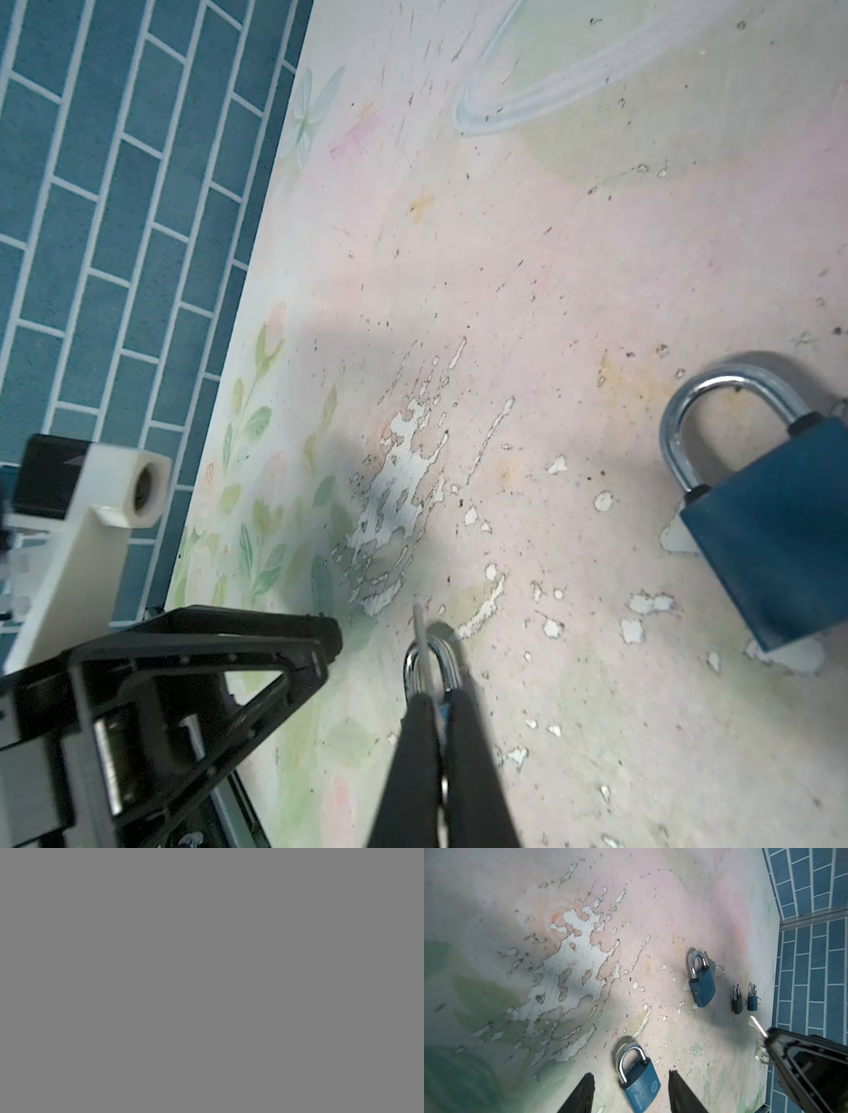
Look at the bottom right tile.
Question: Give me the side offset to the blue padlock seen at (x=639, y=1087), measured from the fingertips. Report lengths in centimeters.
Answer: right by 1.0

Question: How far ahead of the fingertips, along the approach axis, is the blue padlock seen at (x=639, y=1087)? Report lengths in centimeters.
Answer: 2.5

